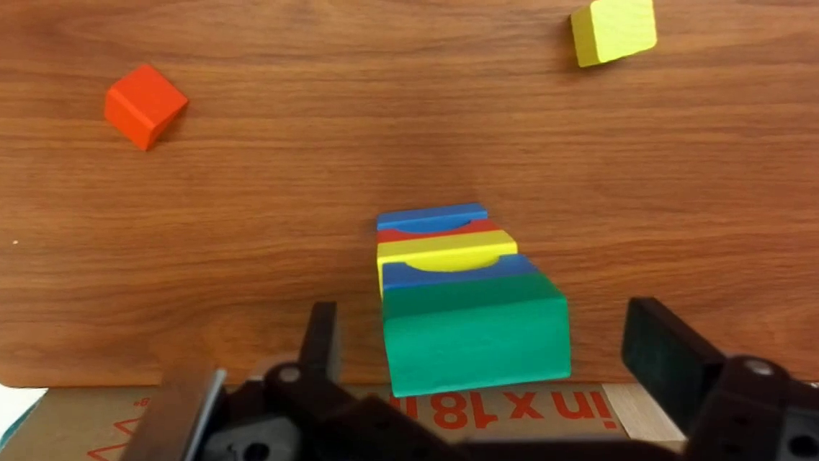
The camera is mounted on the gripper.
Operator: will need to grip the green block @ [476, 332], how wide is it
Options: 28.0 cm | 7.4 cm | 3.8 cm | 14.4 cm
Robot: 3.8 cm
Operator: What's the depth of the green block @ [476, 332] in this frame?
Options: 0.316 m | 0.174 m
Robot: 0.174 m
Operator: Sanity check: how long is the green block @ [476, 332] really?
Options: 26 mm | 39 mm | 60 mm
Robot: 60 mm
